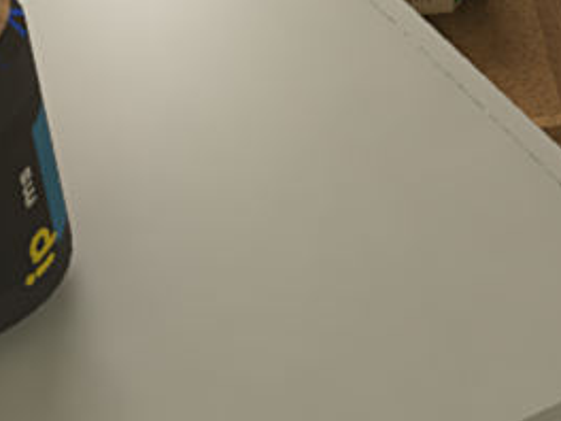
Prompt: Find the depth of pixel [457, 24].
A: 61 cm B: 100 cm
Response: B

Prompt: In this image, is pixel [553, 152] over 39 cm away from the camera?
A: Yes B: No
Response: A

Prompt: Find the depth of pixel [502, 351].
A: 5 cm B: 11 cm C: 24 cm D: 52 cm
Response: D

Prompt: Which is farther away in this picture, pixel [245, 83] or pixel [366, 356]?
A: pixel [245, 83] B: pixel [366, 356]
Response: A

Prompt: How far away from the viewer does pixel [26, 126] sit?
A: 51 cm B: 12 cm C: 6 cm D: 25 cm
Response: A

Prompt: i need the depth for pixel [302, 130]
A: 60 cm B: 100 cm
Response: A

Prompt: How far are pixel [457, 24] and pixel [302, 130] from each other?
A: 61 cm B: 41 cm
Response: B

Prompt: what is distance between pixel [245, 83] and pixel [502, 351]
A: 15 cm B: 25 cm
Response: A

